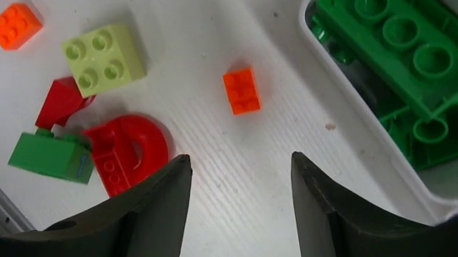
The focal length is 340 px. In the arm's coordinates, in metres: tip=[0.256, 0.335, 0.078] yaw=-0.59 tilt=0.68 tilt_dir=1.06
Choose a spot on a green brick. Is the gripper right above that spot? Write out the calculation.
Green brick: pixel (103, 59)
Going straight down, the gripper lands at: (250, 133)
Offset right in the image ≈ -0.076 m
Offset up in the image ≈ 0.045 m
Image right, in the arm's axes = (cos(yaw), sin(yaw)) = (cos(-0.59), sin(-0.59)) = (0.831, -0.556)
Image up, in the arm's axes = (-sin(yaw), cos(yaw)) = (0.556, 0.831)
Move = offset right · image right + offset up · image up = -0.076 · (0.831, -0.556) + 0.045 · (0.556, 0.831) = (-0.038, 0.080) m
New position = tip + move = (0.256, 0.335) + (-0.038, 0.080) = (0.218, 0.415) m
Distance to move = √((-0.038)² + 0.080²) = 0.089 m
Lined up (within 0.02 m)? 0.089 ≥ 0.02, so no
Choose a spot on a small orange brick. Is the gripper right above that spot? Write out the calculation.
Small orange brick: pixel (11, 30)
Going straight down, the gripper lands at: (250, 133)
Offset right in the image ≈ -0.132 m
Offset up in the image ≈ 0.063 m
Image right, in the arm's axes = (cos(yaw), sin(yaw)) = (cos(-0.59), sin(-0.59)) = (0.831, -0.556)
Image up, in the arm's axes = (-sin(yaw), cos(yaw)) = (0.556, 0.831)
Move = offset right · image right + offset up · image up = -0.132 · (0.831, -0.556) + 0.063 · (0.556, 0.831) = (-0.075, 0.126) m
New position = tip + move = (0.256, 0.335) + (-0.075, 0.126) = (0.181, 0.461) m
Distance to move = √((-0.075)² + 0.126²) = 0.147 m
Lined up (within 0.02 m)? 0.147 ≥ 0.02, so no
